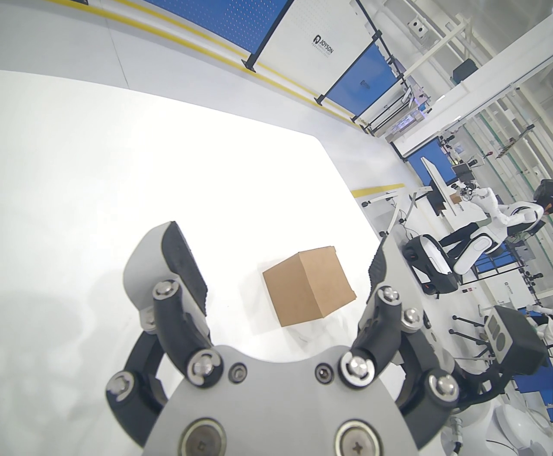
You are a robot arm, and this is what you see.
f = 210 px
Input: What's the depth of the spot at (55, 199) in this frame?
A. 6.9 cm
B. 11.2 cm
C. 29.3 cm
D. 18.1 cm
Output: D.
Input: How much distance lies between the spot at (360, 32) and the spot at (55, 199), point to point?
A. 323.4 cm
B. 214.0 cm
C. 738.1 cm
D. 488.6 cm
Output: A.
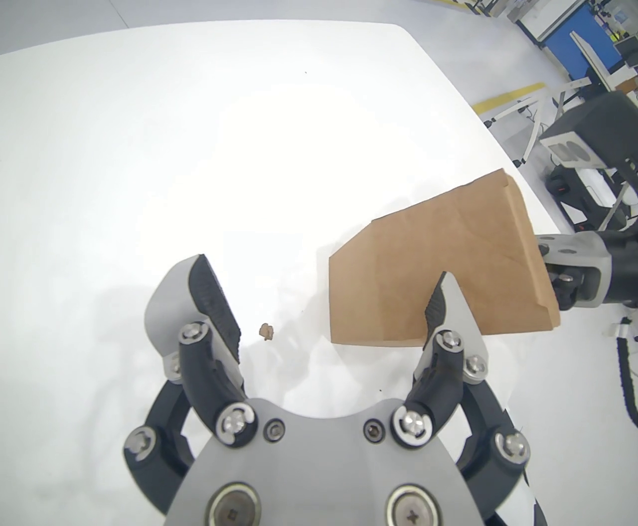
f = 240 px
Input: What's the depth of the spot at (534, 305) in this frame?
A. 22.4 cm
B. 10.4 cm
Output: B.
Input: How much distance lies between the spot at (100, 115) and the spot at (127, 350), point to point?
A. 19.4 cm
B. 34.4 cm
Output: A.
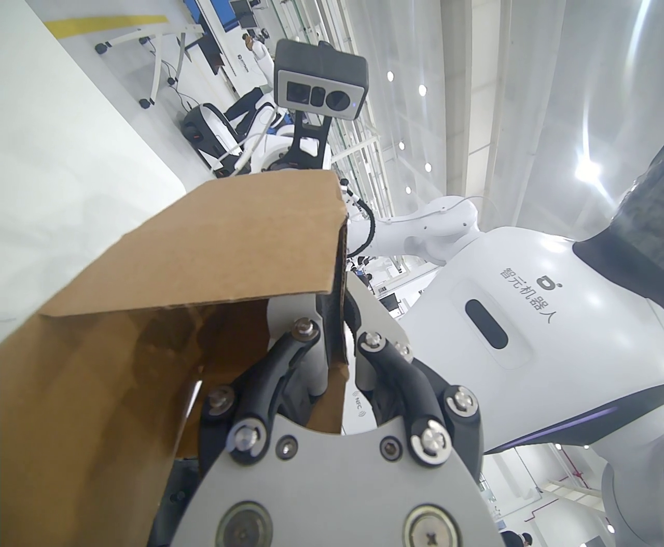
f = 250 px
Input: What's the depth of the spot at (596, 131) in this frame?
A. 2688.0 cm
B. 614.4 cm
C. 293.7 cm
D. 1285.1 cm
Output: C.
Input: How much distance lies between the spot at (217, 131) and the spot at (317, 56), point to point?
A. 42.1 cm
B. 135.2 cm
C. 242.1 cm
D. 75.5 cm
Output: C.
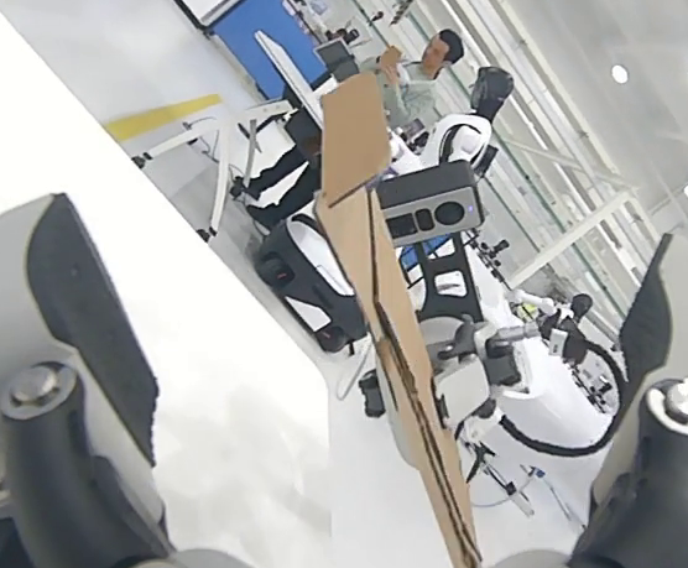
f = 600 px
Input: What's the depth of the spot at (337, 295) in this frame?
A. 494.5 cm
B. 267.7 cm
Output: B.
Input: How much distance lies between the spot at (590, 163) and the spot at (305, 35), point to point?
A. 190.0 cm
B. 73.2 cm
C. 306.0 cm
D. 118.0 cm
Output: C.
